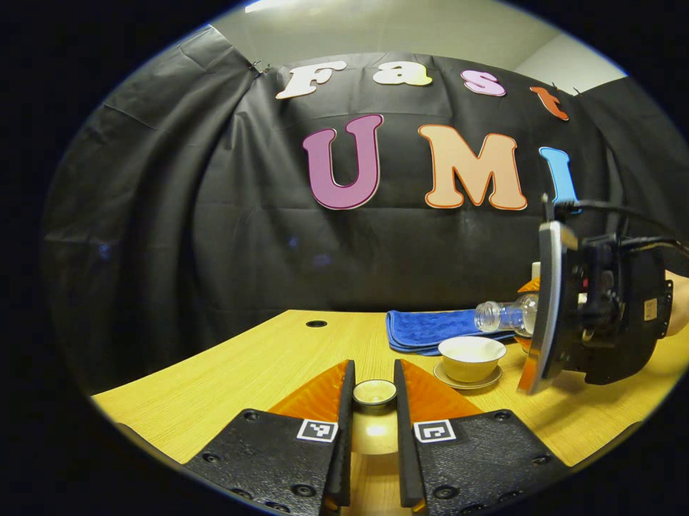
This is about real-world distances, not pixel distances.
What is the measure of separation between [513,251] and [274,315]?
0.79m

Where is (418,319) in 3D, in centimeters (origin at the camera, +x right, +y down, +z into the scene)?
(15.7, 15.3, 45.8)

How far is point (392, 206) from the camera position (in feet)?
2.04

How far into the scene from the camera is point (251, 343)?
0.39 metres

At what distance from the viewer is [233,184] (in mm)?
639

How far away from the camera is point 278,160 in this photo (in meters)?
0.68

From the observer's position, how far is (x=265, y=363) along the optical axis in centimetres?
31.0

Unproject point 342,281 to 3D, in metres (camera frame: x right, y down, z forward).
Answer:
(-0.006, 0.077, 0.666)

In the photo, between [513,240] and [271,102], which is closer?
[513,240]

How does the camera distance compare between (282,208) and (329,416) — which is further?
(282,208)

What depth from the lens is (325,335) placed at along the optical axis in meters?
0.46

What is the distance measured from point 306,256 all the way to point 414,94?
73.7 cm

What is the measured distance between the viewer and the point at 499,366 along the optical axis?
0.22m

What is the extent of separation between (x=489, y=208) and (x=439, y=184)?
0.17 meters

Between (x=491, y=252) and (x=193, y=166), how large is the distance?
37.33 inches

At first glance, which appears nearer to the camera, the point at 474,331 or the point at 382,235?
the point at 474,331

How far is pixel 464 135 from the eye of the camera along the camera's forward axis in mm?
558

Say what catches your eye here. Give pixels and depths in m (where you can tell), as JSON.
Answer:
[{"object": "folded blue cloth", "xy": [423, 330], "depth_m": 0.404}, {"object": "wooden table", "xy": [241, 380], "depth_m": 0.245}, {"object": "clear water bottle", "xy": [509, 315]}, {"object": "uncovered white teacup", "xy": [471, 356], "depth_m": 0.230}, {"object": "small round teacup lid", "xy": [375, 393], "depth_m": 0.099}]
